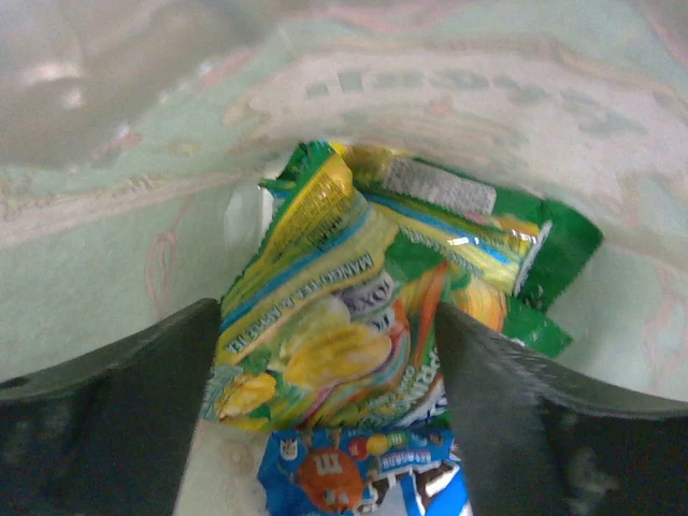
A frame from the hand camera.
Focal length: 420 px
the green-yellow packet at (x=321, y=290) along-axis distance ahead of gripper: 1.6 cm.
